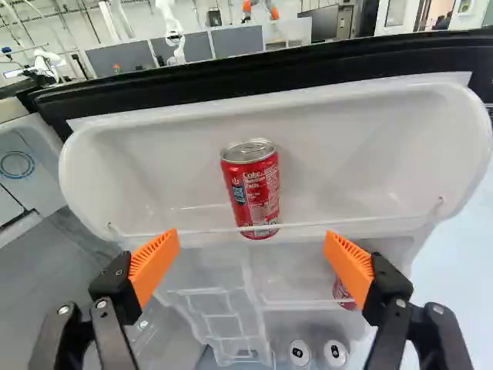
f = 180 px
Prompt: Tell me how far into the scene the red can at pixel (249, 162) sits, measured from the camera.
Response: That's 156 mm.

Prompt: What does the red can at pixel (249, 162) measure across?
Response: About 50 mm across.

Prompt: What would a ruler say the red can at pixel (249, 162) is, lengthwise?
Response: That's around 87 mm.

